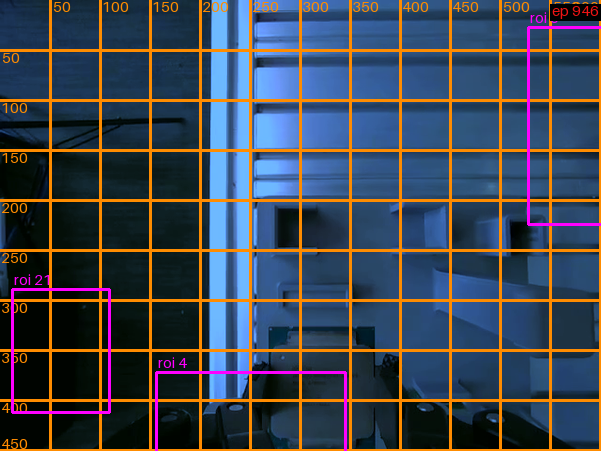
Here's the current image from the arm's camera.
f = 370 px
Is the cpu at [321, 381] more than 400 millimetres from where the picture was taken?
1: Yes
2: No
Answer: 2
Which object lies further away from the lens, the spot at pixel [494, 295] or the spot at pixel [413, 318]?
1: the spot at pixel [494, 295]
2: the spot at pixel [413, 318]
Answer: 2
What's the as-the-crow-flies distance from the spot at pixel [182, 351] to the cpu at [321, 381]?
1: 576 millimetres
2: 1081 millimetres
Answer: 2
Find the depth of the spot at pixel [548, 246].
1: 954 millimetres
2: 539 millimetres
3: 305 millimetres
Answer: 3
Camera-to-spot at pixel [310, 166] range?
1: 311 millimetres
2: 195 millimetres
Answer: 1
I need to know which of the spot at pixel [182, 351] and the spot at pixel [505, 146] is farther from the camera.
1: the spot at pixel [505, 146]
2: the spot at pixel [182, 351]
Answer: 2
